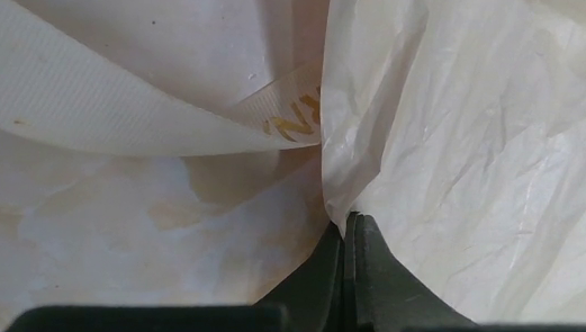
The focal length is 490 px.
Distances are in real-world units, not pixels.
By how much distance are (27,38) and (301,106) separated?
63 mm

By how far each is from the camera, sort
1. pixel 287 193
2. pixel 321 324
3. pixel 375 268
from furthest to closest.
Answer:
pixel 287 193
pixel 375 268
pixel 321 324

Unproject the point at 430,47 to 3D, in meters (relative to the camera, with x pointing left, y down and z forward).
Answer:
(-0.041, -0.035, 0.141)

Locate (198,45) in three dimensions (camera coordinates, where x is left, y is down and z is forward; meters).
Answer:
(0.022, -0.028, 0.118)

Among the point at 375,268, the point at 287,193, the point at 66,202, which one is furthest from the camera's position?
the point at 287,193

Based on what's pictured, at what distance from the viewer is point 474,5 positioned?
142 mm

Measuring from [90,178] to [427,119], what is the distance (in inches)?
3.78

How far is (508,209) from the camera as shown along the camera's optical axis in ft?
0.582

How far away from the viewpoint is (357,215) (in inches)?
5.48

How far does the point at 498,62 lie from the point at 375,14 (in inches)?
2.05

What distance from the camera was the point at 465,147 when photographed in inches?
6.28

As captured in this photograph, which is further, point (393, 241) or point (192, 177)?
point (393, 241)

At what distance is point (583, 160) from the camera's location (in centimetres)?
17.9

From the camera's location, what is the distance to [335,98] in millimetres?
132

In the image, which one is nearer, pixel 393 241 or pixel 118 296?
pixel 118 296

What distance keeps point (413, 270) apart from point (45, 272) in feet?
0.370

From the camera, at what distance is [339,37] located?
12.6cm

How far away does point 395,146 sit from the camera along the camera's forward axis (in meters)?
0.148

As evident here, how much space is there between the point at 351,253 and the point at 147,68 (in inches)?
2.47

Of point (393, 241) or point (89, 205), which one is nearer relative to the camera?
point (89, 205)

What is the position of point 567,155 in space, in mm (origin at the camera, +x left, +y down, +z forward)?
(-106, -4, 176)

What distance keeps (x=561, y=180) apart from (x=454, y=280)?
5.8 cm

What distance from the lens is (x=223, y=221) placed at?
138 millimetres
